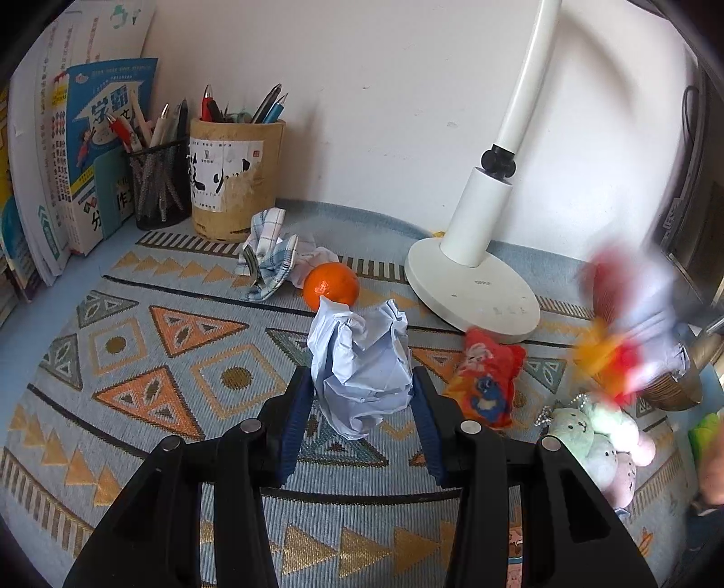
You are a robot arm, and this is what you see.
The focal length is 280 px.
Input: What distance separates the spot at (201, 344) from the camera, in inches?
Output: 6.0 in.
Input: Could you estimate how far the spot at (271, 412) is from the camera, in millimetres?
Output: 80 mm.
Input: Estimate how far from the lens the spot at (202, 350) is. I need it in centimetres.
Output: 14.9 cm.
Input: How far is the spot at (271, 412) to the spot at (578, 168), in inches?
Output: 16.1 in.
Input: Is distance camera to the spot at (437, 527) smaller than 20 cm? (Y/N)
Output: Y.
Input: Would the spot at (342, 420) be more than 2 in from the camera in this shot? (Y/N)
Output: Y.
